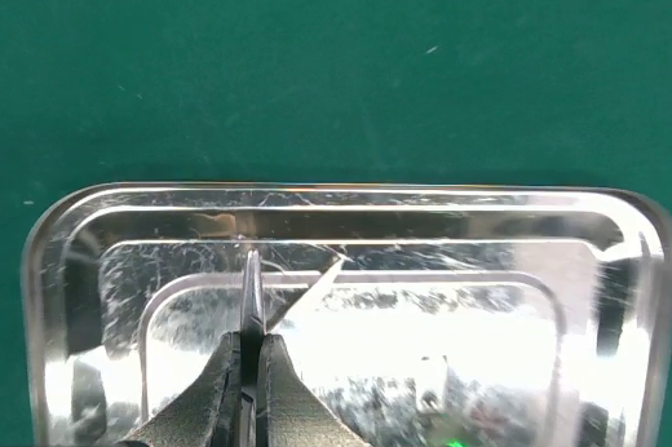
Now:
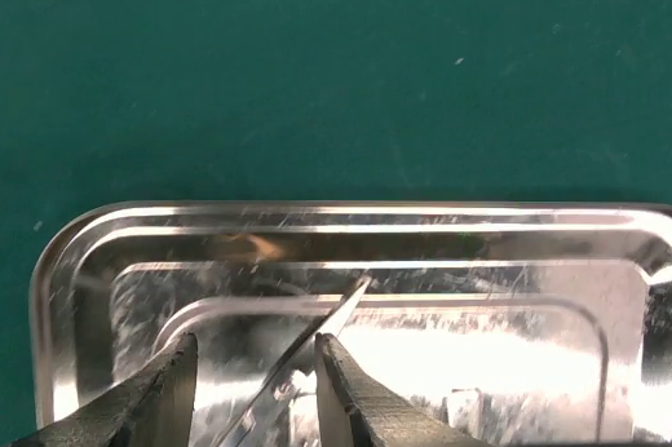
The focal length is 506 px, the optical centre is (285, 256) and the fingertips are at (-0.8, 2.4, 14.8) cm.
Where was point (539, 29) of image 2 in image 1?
[505, 21]
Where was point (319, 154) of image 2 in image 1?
[298, 139]
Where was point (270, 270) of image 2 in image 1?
[251, 247]
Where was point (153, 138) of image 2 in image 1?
[138, 122]
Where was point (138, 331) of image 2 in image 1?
[126, 304]
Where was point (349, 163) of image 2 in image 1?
[326, 147]
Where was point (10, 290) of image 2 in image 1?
[3, 264]
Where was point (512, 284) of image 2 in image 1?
[477, 262]
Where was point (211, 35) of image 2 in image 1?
[195, 23]
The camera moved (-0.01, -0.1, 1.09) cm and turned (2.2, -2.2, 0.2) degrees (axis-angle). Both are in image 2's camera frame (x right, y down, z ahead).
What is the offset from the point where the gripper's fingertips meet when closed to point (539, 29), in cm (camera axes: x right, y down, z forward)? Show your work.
In image 1: (505, 21)
Lens distortion: small, but the shift is too small to rely on once the turn is undone
Depth by eye ≈ 17.3 cm
Right of the camera ≈ 8.8 cm
Down from the camera ≈ -7.9 cm
From the fingertips = (right, down, depth) − fingertips = (8.8, -7.9, 17.3) − (-0.8, 2.4, 14.8) = (9.6, -10.3, 2.5) cm
If I closed now, would that point be between the fingertips? no
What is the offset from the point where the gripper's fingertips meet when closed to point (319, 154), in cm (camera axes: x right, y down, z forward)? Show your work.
In image 1: (298, 139)
Lens distortion: small
Corrected for the turn = (298, 139) rotated by (-2.2, 2.2, -0.2) degrees = (317, 159)
Disparity in y = 159 − 154 = 5 px, too small to triangulate
Depth by eye ≈ 17.4 cm
Right of the camera = (x − centre x) × depth / focal length = (319 − 285) × 17.4 / 506 = 1.2 cm
Down from the camera = (y − centre y) × depth / focal length = (154 − 256) × 17.4 / 506 = -3.5 cm
From the fingertips = (right, down, depth) − fingertips = (1.2, -3.5, 17.4) − (-0.8, 2.4, 14.8) = (2.0, -5.9, 2.6) cm
If I closed now, would that point be between the fingertips? no
